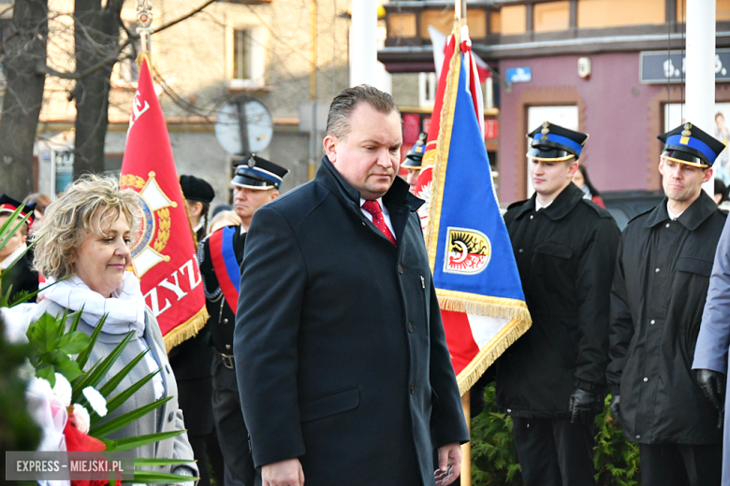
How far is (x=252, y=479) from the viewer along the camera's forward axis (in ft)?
37.7

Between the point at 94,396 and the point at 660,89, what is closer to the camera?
the point at 94,396

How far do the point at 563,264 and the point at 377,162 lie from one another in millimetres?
4103

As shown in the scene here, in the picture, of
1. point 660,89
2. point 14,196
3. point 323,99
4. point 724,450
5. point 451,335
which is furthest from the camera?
point 323,99

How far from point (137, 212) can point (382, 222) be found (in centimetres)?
115

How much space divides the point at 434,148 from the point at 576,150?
4.76 ft

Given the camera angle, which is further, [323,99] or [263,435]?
[323,99]

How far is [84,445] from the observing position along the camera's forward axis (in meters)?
3.27

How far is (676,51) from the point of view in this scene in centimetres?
3135

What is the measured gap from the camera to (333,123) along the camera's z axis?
619 centimetres

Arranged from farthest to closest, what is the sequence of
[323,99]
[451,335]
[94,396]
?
[323,99] → [451,335] → [94,396]

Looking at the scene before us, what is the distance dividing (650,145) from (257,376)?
28.3 metres

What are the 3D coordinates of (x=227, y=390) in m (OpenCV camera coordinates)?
(-0.87, 0.94, 11.50)

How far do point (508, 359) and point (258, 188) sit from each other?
99.1 inches

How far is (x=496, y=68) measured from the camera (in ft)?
121

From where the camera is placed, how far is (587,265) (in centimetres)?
993

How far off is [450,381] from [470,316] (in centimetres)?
372

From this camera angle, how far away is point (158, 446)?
20.9ft

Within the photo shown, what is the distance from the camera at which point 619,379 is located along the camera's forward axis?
31.4 feet

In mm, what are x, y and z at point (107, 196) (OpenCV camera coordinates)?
(-955, -172, 6691)

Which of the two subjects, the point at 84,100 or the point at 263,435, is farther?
the point at 84,100

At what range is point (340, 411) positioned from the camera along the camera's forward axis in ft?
19.3

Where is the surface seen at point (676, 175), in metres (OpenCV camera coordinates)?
(1.63, -0.36, 9.49)
